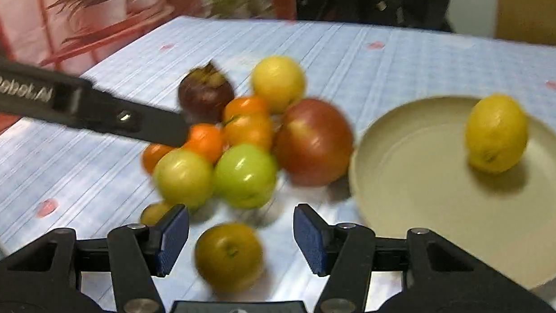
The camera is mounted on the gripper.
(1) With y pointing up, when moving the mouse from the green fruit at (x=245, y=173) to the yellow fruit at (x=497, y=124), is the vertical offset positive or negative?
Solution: positive
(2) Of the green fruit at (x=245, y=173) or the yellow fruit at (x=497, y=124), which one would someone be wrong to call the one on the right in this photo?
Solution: the green fruit
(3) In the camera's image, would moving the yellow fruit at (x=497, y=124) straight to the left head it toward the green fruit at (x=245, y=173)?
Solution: yes
